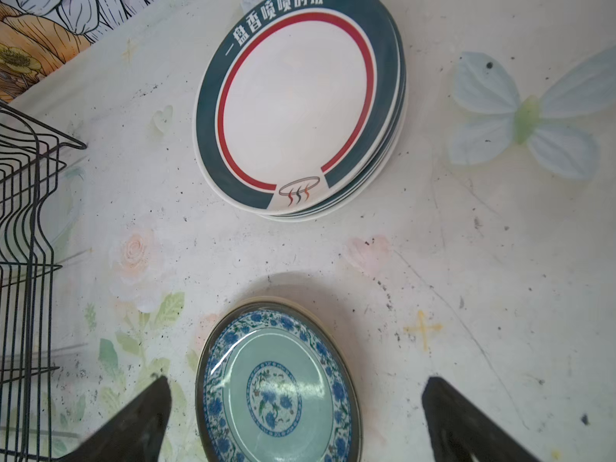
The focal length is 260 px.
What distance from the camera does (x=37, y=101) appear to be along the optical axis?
44.9 cm

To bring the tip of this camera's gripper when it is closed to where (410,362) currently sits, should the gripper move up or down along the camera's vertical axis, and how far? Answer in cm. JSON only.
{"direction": "down", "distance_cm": 3.6}

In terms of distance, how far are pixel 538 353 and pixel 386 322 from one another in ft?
0.30

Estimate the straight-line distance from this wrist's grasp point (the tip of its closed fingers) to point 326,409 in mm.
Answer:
121

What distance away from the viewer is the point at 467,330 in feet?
0.60

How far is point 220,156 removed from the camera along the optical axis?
0.24 m

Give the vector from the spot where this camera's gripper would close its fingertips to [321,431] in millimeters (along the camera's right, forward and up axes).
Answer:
(15, 96, -85)

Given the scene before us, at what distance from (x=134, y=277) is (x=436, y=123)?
13.86 inches

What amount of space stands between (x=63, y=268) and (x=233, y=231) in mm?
299

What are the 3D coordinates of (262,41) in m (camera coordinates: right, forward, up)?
(-0.042, 0.240, 0.159)

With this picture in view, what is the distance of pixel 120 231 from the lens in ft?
1.07

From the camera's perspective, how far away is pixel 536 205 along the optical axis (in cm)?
18.1

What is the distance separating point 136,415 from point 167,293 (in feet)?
0.80

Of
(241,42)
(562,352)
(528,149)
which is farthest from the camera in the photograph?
(241,42)

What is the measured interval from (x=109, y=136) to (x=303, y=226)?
1.067 feet

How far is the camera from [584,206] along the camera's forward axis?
0.17 metres

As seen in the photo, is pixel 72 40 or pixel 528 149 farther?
pixel 72 40

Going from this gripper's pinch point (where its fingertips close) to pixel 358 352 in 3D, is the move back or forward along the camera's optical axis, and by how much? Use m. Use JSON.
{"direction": "forward", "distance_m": 0.114}

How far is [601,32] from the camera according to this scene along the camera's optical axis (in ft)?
0.60

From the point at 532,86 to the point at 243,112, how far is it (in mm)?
222

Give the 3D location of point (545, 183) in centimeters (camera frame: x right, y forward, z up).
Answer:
(15.8, 18.1, 2.9)

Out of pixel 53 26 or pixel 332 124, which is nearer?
pixel 332 124

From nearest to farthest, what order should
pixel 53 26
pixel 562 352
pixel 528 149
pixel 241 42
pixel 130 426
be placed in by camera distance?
pixel 130 426
pixel 562 352
pixel 528 149
pixel 241 42
pixel 53 26

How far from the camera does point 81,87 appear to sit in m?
0.40

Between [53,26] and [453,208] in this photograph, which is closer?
[453,208]

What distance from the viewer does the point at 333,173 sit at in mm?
194

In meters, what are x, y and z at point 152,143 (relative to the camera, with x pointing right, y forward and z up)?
(-0.198, 0.326, 0.103)
